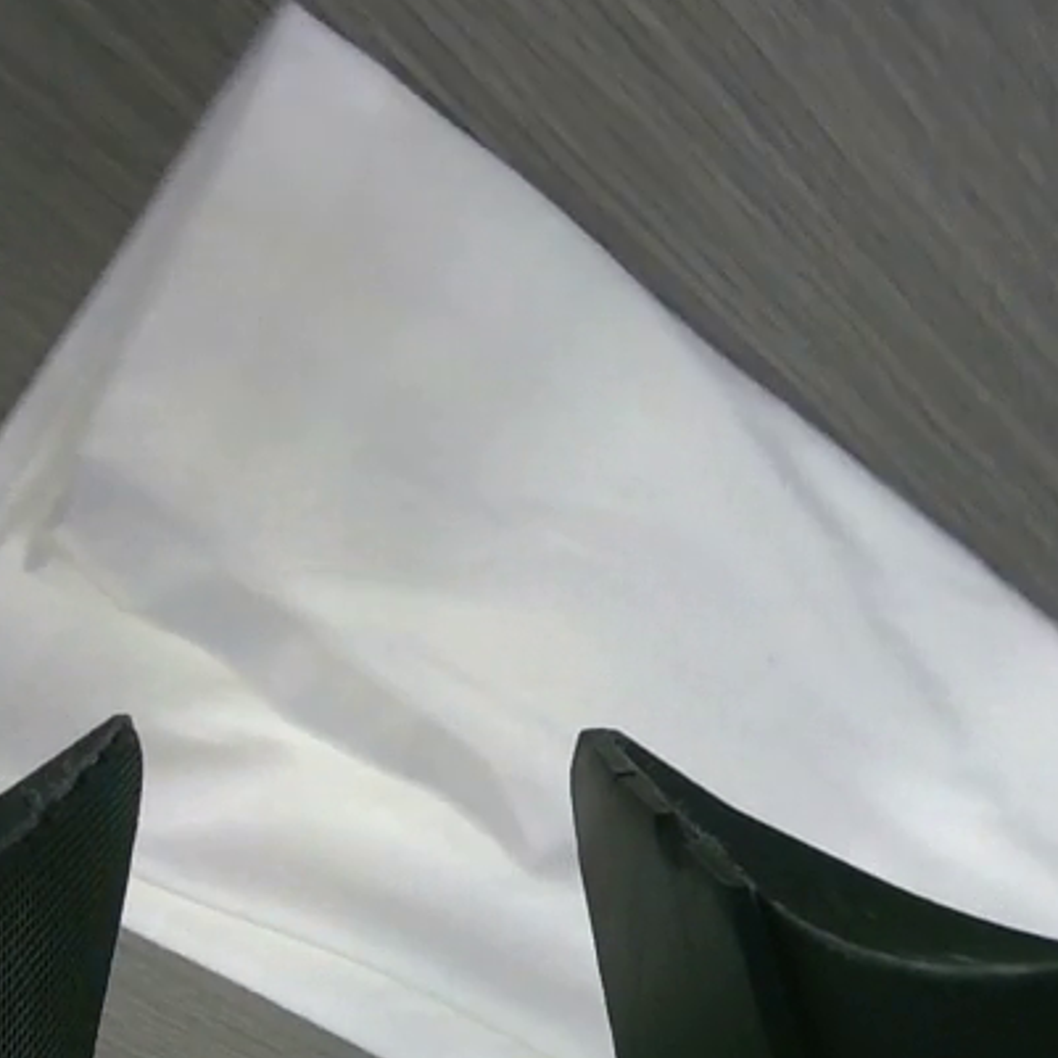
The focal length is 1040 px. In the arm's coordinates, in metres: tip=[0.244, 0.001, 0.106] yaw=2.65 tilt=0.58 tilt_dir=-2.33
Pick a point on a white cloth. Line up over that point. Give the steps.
White cloth: at (370, 494)
Going straight down, the gripper lands at: (298, 568)
Gap right in the picture ≈ 0.017 m
Gap up in the picture ≈ 0.016 m
Picture right, in the arm's axes = (cos(yaw), sin(yaw)) = (cos(2.65), sin(2.65)) = (-0.882, 0.472)
Picture up, in the arm's axes = (-sin(yaw), cos(yaw)) = (-0.472, -0.882)
Move = gap right × picture right + gap up × picture up = 0.017 × (-0.882, 0.472) + 0.016 × (-0.472, -0.882) = (-0.023, -0.006) m
New position = tip + move = (0.244, 0.001) + (-0.023, -0.006) = (0.221, -0.005) m
Distance to move = √((-0.023)² + (-0.006)²) = 0.024 m
Lined up to begin with (within 0.02 m)? 0.024 ≥ 0.02, so no
